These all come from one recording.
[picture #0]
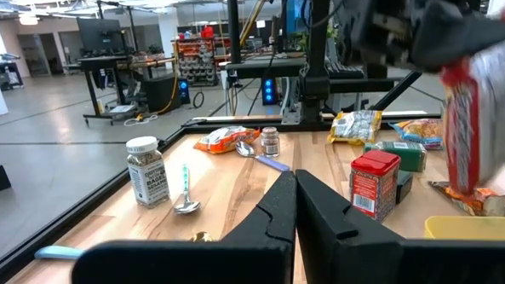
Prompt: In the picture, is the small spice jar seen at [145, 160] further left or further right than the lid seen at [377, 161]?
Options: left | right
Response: left

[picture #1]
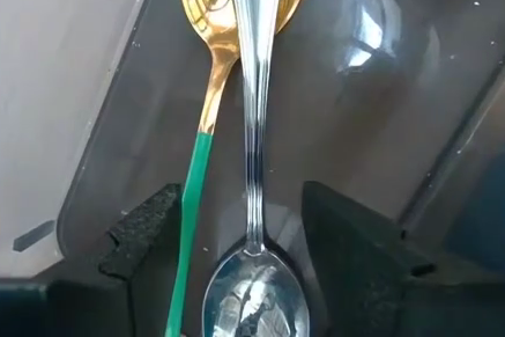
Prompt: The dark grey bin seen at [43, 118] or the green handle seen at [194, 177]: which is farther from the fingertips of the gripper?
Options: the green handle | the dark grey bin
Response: the dark grey bin

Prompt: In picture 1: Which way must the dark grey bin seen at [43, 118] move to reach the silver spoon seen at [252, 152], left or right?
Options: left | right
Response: right

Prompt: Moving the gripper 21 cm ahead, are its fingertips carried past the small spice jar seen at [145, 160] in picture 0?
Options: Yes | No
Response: No

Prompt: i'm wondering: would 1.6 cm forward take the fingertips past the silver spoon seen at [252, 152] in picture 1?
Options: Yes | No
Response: No

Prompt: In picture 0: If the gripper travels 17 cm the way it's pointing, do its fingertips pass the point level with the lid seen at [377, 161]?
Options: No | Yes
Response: No

